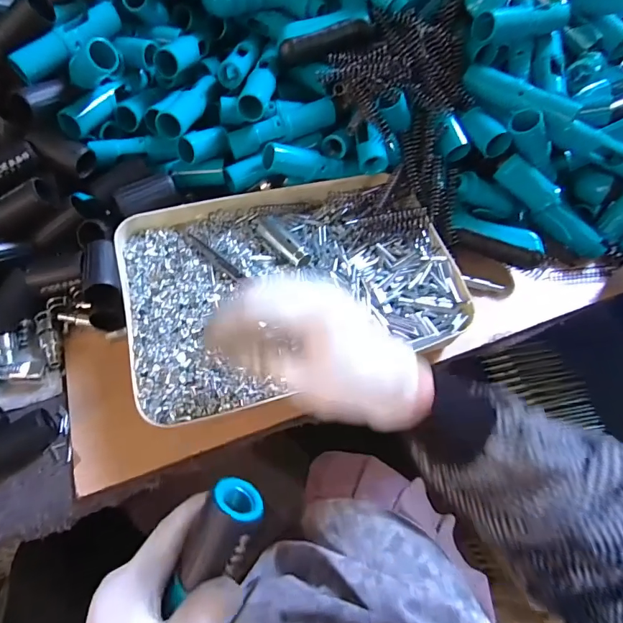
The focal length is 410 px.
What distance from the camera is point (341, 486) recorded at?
0.543m

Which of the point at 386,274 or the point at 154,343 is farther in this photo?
the point at 386,274

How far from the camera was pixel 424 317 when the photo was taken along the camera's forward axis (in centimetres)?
41.0

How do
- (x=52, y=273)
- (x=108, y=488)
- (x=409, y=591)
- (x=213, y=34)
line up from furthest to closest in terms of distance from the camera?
(x=213, y=34) → (x=409, y=591) → (x=52, y=273) → (x=108, y=488)

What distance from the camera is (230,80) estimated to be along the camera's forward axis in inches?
18.08

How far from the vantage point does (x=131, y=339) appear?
0.365 metres

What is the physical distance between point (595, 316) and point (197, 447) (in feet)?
2.349

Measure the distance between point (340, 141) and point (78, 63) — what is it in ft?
0.952

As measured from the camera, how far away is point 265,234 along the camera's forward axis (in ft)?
1.440

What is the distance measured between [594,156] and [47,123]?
59.1 cm

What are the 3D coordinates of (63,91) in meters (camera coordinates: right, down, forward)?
(-0.258, -0.229, 0.399)

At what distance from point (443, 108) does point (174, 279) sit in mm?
341

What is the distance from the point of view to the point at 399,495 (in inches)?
20.21

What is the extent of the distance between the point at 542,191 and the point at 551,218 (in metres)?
0.046

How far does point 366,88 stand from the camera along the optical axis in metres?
0.425

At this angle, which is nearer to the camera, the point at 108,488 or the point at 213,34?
the point at 108,488

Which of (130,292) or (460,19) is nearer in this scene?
(130,292)

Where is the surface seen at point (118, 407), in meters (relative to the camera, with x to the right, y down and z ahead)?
(-0.190, 0.093, 0.395)

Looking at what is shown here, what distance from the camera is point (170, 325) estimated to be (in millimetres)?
375

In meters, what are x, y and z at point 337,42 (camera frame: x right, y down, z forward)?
(0.027, -0.299, 0.450)

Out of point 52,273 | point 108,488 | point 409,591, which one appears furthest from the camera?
point 409,591

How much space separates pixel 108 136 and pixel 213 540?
425 millimetres

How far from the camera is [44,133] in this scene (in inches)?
15.58
